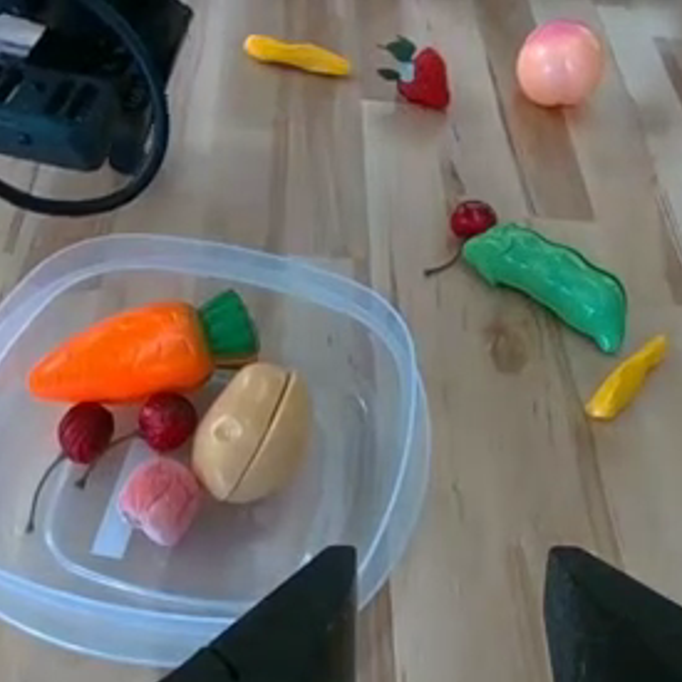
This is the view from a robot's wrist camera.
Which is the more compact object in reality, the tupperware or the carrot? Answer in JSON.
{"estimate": "carrot"}

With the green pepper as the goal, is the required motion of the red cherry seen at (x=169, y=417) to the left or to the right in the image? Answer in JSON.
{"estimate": "right"}

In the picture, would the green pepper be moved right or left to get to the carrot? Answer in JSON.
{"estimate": "left"}

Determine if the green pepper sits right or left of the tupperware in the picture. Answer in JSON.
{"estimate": "right"}

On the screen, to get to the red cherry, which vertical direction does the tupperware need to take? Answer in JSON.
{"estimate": "up"}

